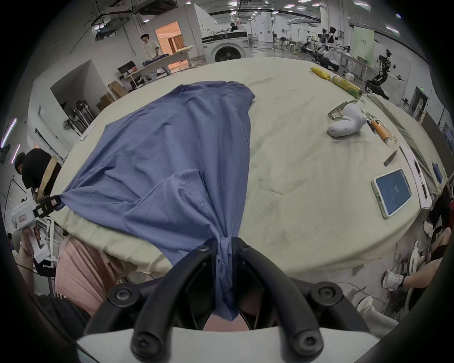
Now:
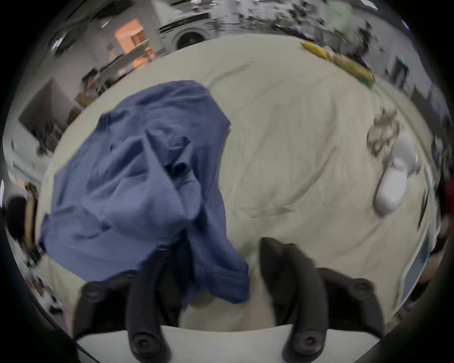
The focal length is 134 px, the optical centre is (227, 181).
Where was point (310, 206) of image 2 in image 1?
[288, 124]
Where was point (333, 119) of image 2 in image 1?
[307, 104]
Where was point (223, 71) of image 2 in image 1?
[255, 82]
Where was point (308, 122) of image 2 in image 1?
[292, 104]
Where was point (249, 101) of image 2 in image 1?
[267, 95]
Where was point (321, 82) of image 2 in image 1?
[309, 90]
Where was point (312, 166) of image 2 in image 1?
[290, 115]
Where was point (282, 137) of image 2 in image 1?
[279, 107]
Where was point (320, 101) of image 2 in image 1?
[303, 98]
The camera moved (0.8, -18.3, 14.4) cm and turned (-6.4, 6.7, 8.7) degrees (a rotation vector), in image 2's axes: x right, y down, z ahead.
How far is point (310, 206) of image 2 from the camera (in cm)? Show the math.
Match in image 1: (288, 124)
Lens distortion: too large to triangulate
Depth ≈ 9.8 cm
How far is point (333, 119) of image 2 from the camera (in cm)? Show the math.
Match in image 1: (307, 104)
Lens distortion: too large to triangulate
Depth ≈ 12.7 cm
